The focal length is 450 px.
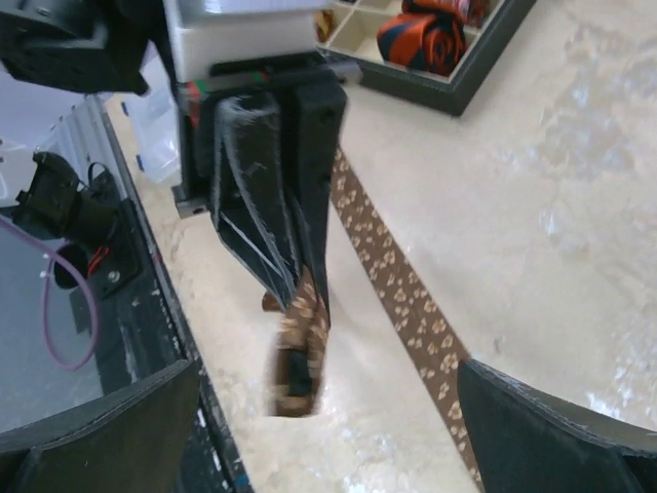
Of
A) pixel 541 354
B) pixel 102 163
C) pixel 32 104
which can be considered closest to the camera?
pixel 541 354

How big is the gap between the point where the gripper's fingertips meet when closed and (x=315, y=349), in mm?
42

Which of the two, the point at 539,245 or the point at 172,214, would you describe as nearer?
the point at 539,245

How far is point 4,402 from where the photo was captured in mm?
572

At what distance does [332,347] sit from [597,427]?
0.35 m

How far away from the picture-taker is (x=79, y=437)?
7.7 centimetres

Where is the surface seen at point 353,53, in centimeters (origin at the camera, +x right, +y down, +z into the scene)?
(3.1, -23.4, 54.4)

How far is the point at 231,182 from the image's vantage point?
211 mm

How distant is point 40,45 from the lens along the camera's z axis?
225mm

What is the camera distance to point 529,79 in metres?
0.44

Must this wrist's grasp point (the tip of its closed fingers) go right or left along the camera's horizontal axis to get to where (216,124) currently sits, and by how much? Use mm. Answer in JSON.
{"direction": "left", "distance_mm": 43}

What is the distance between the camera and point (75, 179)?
0.54m

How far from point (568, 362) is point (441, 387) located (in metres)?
0.10

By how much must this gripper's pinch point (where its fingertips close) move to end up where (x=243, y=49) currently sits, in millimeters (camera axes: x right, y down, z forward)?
(-31, -113, 26)

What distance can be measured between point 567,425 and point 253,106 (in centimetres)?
14.2

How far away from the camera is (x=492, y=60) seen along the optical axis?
1.491 ft

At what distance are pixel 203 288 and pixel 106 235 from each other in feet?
0.59

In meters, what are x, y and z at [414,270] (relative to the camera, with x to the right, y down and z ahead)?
(0.080, 0.023, 0.418)

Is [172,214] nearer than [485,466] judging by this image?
No

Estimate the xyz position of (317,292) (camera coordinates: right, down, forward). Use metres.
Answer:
(-0.005, 0.022, 0.215)

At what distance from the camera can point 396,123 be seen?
0.49 metres

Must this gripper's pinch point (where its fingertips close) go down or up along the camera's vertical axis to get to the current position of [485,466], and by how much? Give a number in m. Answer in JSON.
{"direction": "down", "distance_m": 0.020}

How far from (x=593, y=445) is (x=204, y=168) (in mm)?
178

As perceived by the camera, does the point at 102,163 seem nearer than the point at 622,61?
No

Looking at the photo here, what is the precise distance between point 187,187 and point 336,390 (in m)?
0.26

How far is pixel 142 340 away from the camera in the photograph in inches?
20.53

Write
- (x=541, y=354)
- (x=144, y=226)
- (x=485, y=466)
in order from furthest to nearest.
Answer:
(x=144, y=226) > (x=541, y=354) > (x=485, y=466)
